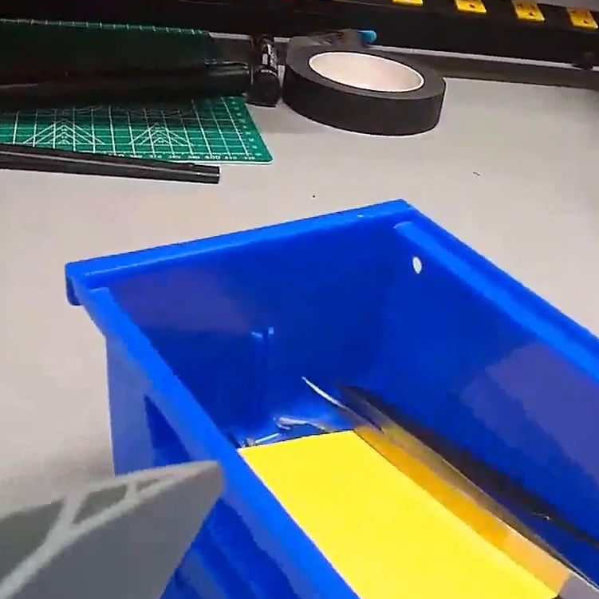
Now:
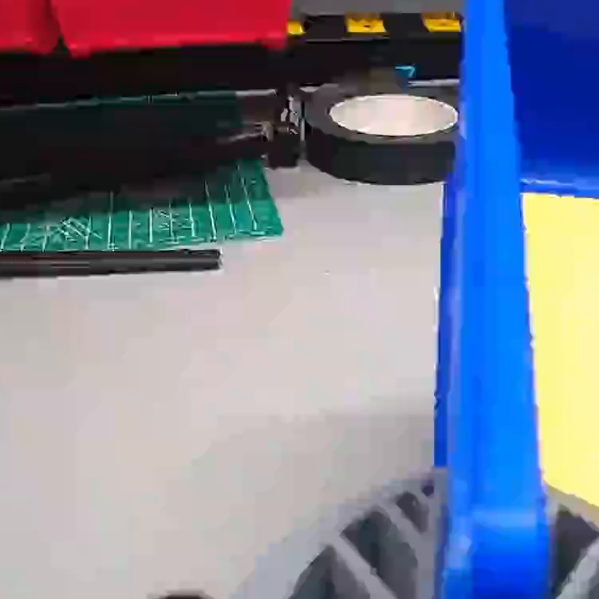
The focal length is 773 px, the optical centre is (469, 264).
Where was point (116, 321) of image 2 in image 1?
[133, 216]
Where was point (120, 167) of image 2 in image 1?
[119, 86]
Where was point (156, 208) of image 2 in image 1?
[155, 125]
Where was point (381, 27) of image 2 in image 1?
out of view
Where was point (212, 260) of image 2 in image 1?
[213, 175]
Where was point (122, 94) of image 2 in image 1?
[103, 21]
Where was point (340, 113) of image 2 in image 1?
[315, 64]
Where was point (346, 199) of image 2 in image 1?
[320, 140]
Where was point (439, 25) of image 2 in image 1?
out of view
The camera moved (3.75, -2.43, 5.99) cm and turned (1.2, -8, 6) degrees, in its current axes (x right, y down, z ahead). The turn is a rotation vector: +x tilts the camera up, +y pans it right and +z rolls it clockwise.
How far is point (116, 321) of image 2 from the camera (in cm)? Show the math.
Match in image 1: (133, 216)
Lens distortion: too large to triangulate
Depth by eye ≈ 30.7 cm
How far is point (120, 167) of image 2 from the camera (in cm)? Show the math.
Match in image 1: (119, 86)
Lens distortion: too large to triangulate
Depth by eye ≈ 41.4 cm
